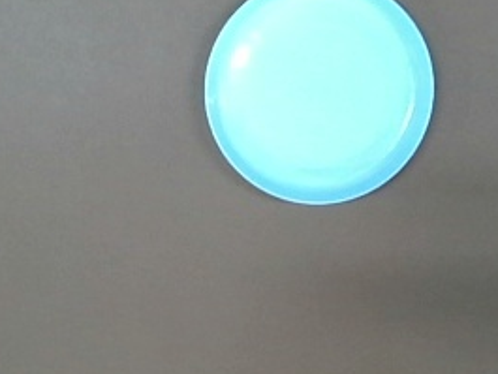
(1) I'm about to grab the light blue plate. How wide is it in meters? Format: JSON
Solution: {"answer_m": 0.186}
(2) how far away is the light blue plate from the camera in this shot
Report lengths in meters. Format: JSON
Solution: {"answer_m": 0.603}
